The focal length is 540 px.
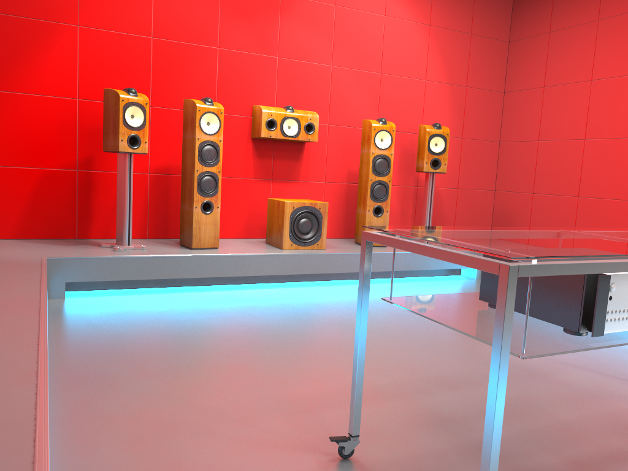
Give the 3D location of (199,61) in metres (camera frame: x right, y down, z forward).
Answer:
(-0.88, -1.34, 4.18)

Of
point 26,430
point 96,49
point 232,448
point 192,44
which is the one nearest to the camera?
point 26,430

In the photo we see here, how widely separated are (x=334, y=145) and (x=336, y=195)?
17.2 inches

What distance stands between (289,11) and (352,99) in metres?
0.91

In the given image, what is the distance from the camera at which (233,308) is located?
323 cm

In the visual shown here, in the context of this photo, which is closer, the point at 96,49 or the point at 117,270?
the point at 117,270

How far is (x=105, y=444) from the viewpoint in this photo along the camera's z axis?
5.26ft

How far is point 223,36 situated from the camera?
4233 mm

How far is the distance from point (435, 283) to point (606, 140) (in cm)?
190

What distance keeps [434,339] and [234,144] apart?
7.77 ft

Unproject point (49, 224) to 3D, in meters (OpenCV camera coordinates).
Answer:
(-1.88, -0.08, 3.87)

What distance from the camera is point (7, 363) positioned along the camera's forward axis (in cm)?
152

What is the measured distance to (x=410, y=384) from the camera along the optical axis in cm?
220

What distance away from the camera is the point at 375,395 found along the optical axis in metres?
2.07

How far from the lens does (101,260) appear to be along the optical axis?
3.30 meters

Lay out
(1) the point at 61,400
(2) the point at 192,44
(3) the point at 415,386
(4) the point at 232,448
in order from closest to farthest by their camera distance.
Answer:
1. (4) the point at 232,448
2. (1) the point at 61,400
3. (3) the point at 415,386
4. (2) the point at 192,44

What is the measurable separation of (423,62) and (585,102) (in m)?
1.45

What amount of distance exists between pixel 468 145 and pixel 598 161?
4.05 ft

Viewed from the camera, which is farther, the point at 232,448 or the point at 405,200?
the point at 405,200

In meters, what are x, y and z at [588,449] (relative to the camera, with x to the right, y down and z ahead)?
(0.88, 0.69, 1.75)

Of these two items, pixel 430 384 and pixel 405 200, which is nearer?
pixel 430 384

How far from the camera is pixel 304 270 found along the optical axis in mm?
3921

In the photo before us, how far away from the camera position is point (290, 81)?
14.8 ft
